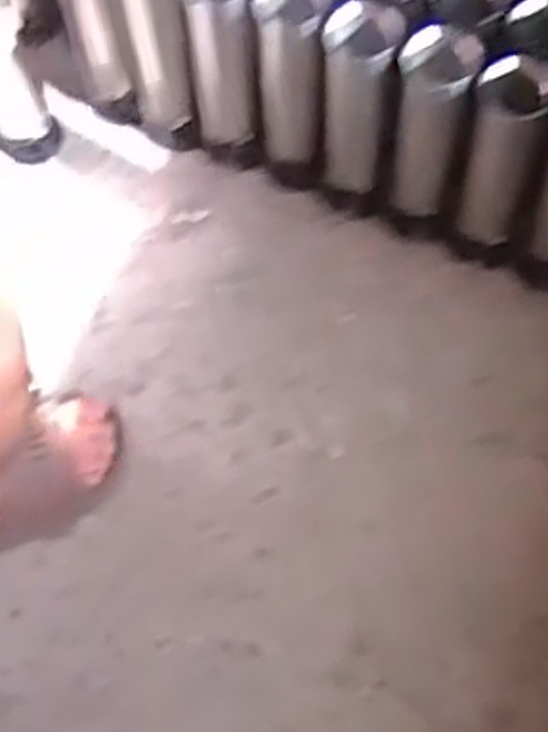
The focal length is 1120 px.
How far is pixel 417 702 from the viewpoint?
1.062 meters

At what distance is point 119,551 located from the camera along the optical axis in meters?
1.129

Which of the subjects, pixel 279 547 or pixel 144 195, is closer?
pixel 279 547

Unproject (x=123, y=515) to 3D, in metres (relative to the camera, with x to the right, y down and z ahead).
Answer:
(-0.148, 0.144, 1.141)

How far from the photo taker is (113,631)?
1.104 meters

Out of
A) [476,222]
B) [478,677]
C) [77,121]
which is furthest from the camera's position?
[77,121]

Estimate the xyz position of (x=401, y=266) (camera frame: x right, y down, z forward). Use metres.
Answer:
(0.145, -0.113, 1.259)

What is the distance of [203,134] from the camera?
4.178ft

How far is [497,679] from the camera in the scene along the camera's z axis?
3.506ft

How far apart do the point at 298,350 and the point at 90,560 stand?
300 millimetres

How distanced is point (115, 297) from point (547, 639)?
21.96 inches

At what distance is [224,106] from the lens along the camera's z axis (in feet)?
4.007

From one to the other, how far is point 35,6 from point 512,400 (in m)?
0.734

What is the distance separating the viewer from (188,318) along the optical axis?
122.3 centimetres

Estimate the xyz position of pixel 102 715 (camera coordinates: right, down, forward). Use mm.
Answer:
(-156, 314, 1082)

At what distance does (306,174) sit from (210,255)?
141 mm

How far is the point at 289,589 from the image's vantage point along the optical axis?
111.2 cm

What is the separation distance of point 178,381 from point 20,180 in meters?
0.300

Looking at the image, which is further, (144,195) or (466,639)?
(144,195)

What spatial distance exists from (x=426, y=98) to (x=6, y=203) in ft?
1.630

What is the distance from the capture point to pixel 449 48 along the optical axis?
1.016m

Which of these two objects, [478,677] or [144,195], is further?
[144,195]

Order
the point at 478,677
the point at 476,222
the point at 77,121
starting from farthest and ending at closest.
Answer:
the point at 77,121 → the point at 476,222 → the point at 478,677
